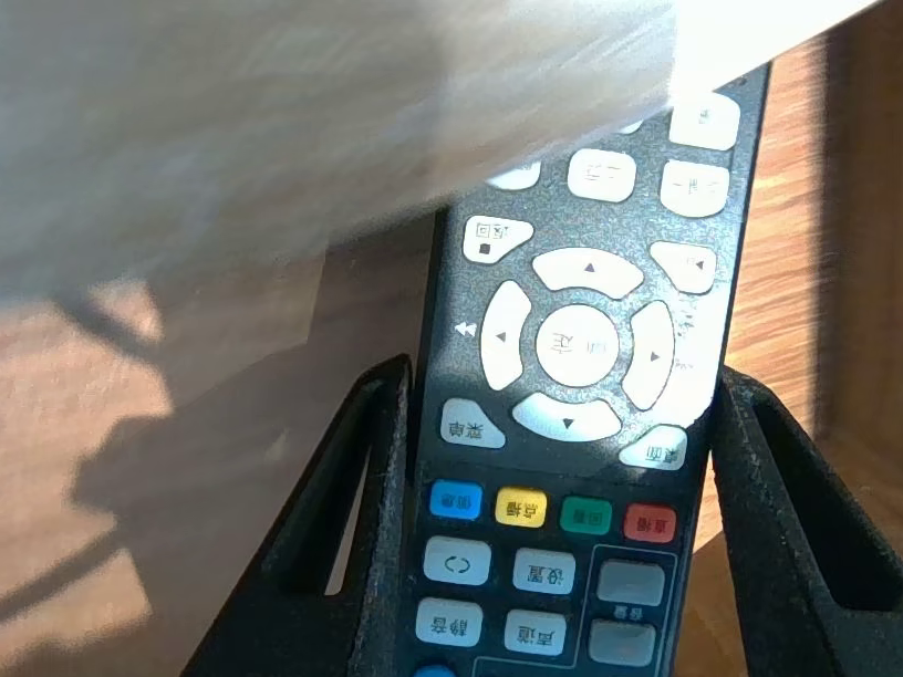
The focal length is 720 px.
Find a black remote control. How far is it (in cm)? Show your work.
Pixel: (588, 247)
Opposite edges: (421, 378), (705, 425)
Apparent size = √((705 − 421)² + (425 − 378)²) = 288 px
Real size ≈ 4.3 cm
Distance = focal length × real size / apparent size = 720 × 4.3 / 288 = 10.8 cm
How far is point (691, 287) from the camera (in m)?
0.105
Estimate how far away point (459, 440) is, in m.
0.108
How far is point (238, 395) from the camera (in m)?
0.167
